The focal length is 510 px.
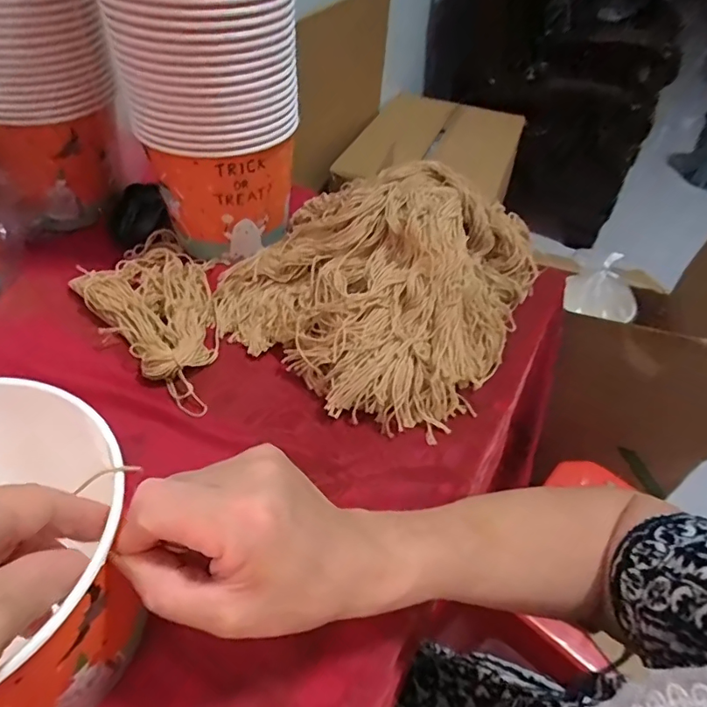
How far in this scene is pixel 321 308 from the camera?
1.490ft

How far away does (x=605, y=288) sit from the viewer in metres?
1.09

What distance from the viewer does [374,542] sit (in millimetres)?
259

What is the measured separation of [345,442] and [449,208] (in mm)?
233

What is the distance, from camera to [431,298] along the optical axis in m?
0.44

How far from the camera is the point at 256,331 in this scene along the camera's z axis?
0.49 metres

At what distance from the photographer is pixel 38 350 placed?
492 millimetres

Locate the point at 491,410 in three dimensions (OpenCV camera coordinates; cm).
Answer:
(12.0, 5.0, 44.9)

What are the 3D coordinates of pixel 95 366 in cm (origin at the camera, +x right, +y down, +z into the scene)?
(-24.0, 1.2, 47.9)

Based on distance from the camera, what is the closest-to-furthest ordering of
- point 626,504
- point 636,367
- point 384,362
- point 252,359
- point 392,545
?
point 392,545, point 626,504, point 384,362, point 252,359, point 636,367

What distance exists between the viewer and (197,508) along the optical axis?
0.684ft

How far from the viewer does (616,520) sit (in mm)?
336

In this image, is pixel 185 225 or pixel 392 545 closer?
pixel 392 545

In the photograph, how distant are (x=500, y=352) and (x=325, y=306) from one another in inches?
6.63

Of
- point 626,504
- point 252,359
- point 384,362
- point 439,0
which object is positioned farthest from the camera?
point 439,0

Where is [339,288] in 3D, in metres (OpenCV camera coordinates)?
(-0.013, -0.058, 0.456)

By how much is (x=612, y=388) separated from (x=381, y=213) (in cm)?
52.0

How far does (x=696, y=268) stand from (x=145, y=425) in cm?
112.1

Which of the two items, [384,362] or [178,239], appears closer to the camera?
[384,362]

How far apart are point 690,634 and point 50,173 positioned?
26.69 inches

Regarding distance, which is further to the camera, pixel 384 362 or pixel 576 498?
pixel 384 362

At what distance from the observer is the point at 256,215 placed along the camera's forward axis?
1.800 feet

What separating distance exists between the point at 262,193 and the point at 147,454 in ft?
0.94
